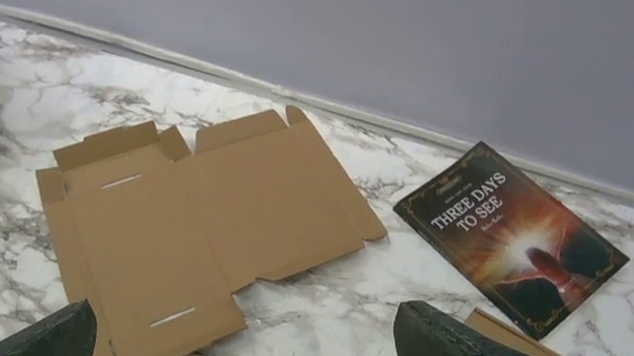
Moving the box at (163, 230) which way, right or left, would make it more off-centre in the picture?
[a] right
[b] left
b
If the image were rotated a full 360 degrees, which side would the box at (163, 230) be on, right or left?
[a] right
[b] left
b
